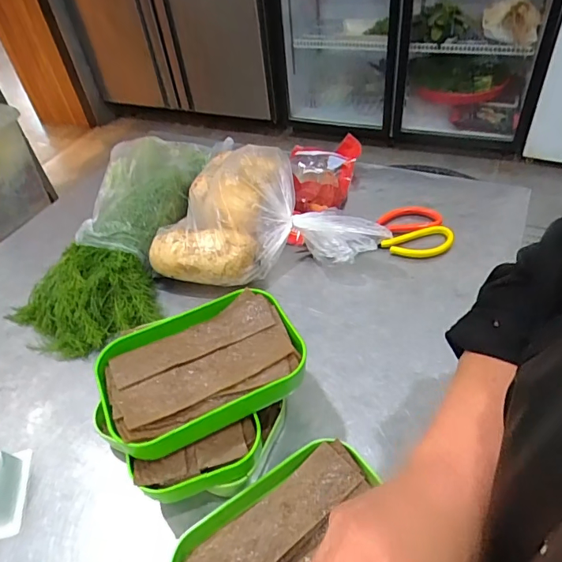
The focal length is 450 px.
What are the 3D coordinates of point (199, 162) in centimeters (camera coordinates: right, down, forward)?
(-14.6, -21.3, 81.1)

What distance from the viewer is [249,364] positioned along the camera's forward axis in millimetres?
429

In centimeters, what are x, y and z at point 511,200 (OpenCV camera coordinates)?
(36.8, -13.0, 72.6)

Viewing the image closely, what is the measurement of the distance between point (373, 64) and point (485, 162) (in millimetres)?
707

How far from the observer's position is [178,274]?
0.626 m

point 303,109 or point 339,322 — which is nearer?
point 339,322

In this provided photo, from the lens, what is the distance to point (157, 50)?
2.352 metres

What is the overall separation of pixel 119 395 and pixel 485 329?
31.1cm

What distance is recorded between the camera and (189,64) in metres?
2.319

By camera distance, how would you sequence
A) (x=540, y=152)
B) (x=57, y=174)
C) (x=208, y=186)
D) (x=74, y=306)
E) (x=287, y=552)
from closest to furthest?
(x=287, y=552) < (x=74, y=306) < (x=208, y=186) < (x=540, y=152) < (x=57, y=174)

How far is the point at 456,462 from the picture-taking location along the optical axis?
265 mm

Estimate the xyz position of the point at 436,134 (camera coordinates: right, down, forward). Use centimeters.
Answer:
(73.7, -69.6, 215.3)

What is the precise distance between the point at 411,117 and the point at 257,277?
179.2 centimetres

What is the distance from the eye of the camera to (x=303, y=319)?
0.593m

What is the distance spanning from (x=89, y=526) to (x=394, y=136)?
2163 millimetres

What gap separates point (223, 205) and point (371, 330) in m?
0.260

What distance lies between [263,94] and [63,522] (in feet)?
7.466

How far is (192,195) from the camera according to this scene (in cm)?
72.4

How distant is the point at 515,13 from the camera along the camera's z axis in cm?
164.0

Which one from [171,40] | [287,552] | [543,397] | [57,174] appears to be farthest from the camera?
[57,174]

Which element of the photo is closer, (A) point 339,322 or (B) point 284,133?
(A) point 339,322

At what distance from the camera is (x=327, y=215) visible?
63.8 cm
